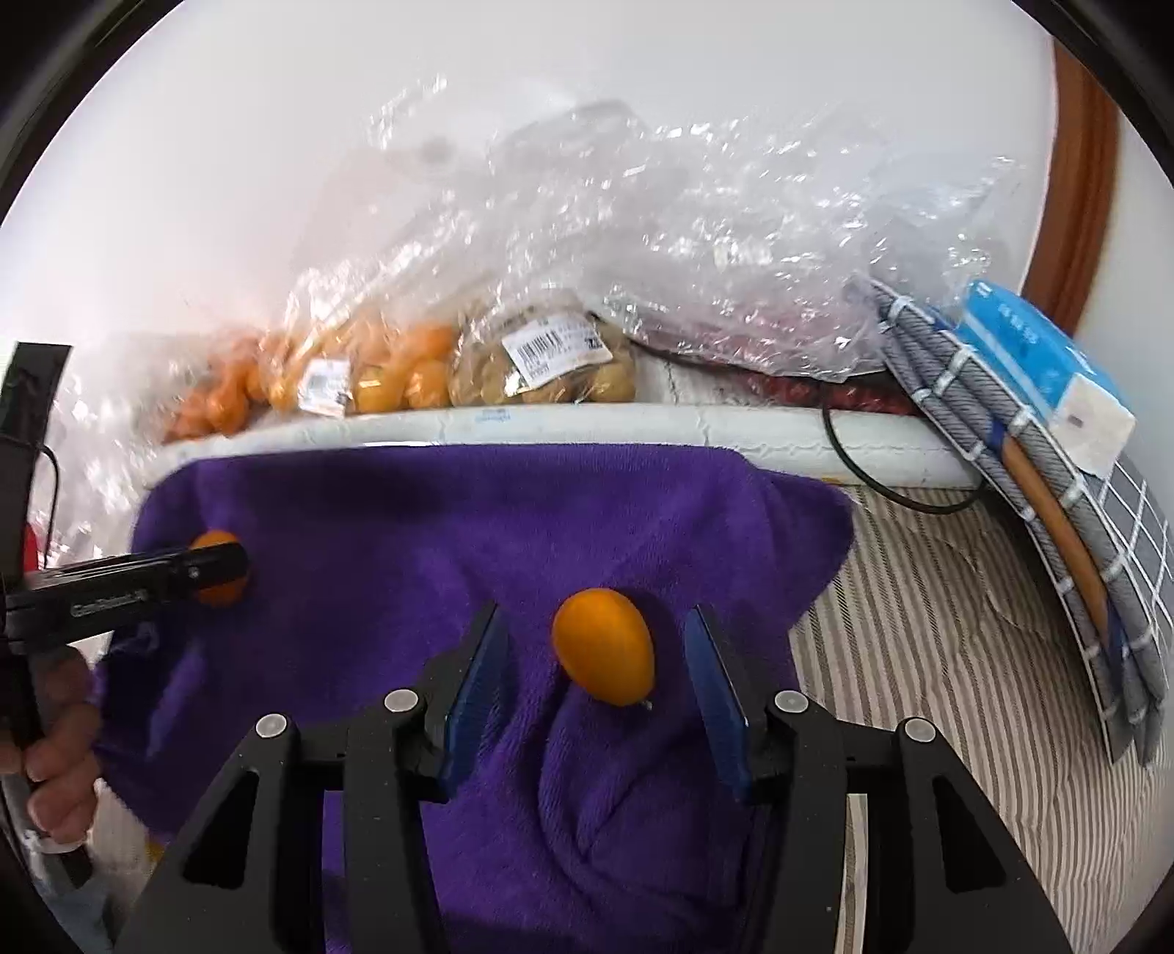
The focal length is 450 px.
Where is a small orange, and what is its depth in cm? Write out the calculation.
Location: (601, 637)
Edge pixels: (556, 656), (651, 640)
Size in pixels = √((651 - 556)² + (656 - 640)²) = 96 px
True size ≈ 3.2 cm
Distance = focal length · true size / size in pixels = 450 · 3.2 / 96 = 15.0 cm
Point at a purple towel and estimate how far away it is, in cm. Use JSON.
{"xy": [593, 829], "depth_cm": 11.9}
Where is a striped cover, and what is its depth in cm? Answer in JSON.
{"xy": [943, 621], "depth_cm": 15.9}
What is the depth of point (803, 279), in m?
0.210
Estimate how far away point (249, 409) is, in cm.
28.6
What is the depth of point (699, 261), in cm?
24.0
